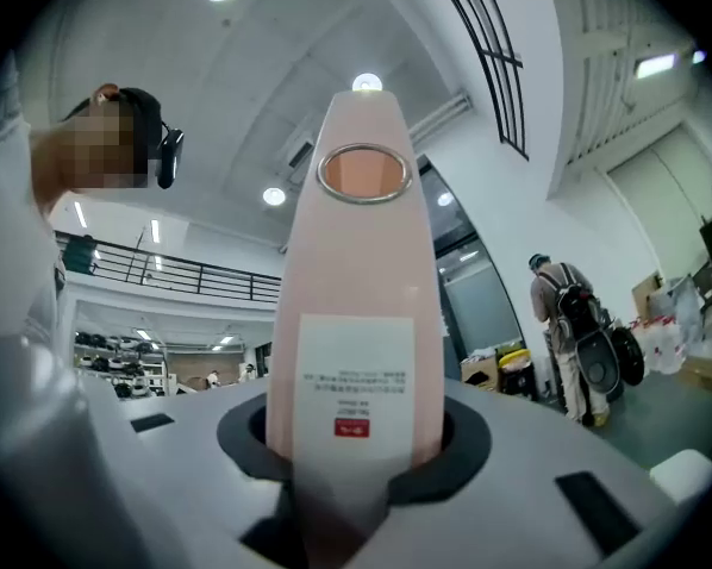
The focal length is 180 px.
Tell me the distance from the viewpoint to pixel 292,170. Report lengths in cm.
About 402.4 centimetres from the camera.
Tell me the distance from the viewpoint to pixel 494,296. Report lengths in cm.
About 234.0 centimetres from the camera.
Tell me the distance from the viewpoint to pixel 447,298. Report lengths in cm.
About 284.0 centimetres from the camera.
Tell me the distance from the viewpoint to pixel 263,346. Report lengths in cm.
About 646.1 centimetres from the camera.
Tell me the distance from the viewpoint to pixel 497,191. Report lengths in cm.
About 217.9 centimetres from the camera.
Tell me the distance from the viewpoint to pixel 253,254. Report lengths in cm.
About 479.2 centimetres from the camera.
